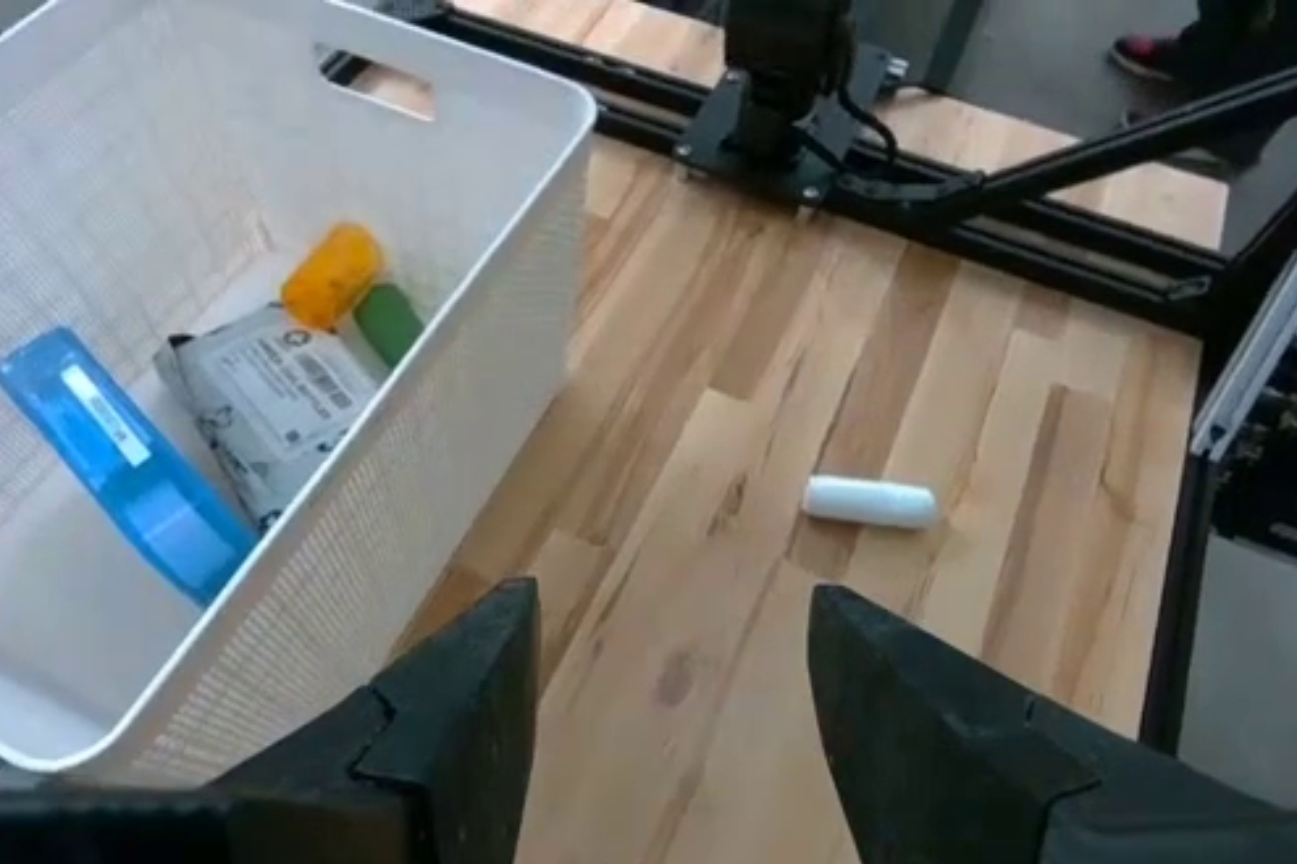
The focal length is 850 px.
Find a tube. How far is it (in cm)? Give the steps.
Pixel: (872, 505)
Endpoints: (805, 495), (938, 510)
Apparent size = sqrt((938 - 805)**2 + (510 - 495)**2) = 134 px
Actual size ~ 8.3 cm
Depth = focal length * actual size / apparent size = 850 * 8.3 / 134 = 52.6 cm
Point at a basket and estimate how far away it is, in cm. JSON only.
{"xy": [526, 158], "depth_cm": 45.8}
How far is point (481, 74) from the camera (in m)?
0.433
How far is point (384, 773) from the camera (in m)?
0.060
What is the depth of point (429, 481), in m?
0.421
